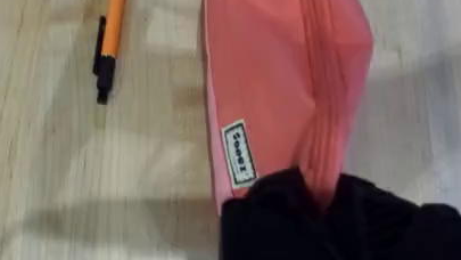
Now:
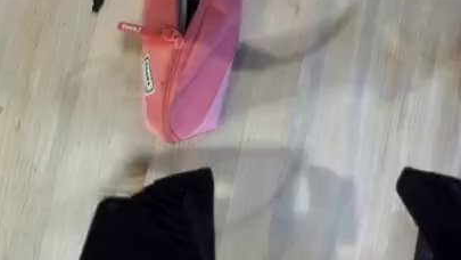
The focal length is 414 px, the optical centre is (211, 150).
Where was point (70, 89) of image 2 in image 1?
[79, 236]
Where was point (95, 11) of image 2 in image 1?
[101, 103]
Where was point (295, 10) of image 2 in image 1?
[397, 55]
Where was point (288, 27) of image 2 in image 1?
[395, 81]
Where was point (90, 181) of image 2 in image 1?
out of view
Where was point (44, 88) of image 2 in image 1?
[35, 243]
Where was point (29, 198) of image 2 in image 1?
out of view
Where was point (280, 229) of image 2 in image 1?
out of view
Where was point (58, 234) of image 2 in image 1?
out of view
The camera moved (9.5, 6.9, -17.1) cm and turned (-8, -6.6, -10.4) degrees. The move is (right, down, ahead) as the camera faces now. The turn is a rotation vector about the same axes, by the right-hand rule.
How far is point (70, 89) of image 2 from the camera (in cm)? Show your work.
Match in image 1: (79, 236)
Lens distortion: small
Corrected for the turn = (79, 236) rotated by (8, 6.6, 10.4) degrees = (124, 156)
Shift in y = 156 - 89 = 67 px
Pixels from centre = 156 - 150 = 6 px
Depth = (focal length * move down - pixels from centre * move ahead) / shift = (414 * 6.9 - 6 * (-17.1)) / 67 = (2856.6 - (-102.6)) / 67 = 2959.2 / 67 = 44.2 cm
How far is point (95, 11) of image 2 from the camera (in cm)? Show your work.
Match in image 1: (101, 103)
Lens distortion: small
Corrected for the turn = (101, 103) rotated by (8, 6.6, 10.4) degrees = (164, 30)
Shift in x = 164 - 95 = 69 px
Pixels from centre = 164 - 211 = -47 px
Depth = (focal length * move right - pixels from centre * move ahead) / shift = (414 * 9.5 - (-47) * (-17.1)) / 69 = (3933 - 803.7) / 69 = 3129.3 / 69 = 45.4 cm
